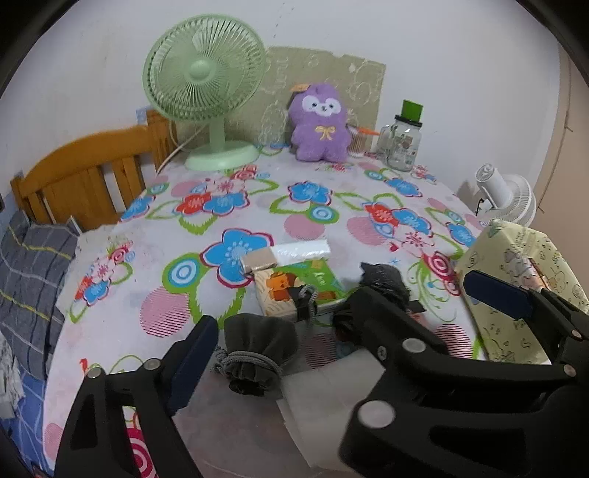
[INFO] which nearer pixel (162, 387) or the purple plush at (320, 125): Pixel (162, 387).
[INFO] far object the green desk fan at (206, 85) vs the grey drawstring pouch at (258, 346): The green desk fan.
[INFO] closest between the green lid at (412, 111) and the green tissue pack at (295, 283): The green tissue pack.
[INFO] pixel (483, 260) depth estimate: 18.8 cm.
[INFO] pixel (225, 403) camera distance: 13.8 cm.
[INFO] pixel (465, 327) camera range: 19.3 cm.
